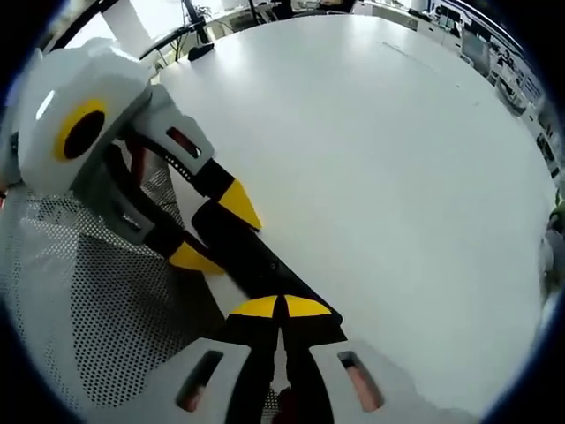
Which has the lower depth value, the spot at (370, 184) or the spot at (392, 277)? the spot at (392, 277)
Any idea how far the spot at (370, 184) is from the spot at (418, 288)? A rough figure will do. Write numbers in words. eleven centimetres
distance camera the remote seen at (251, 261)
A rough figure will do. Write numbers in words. fourteen centimetres
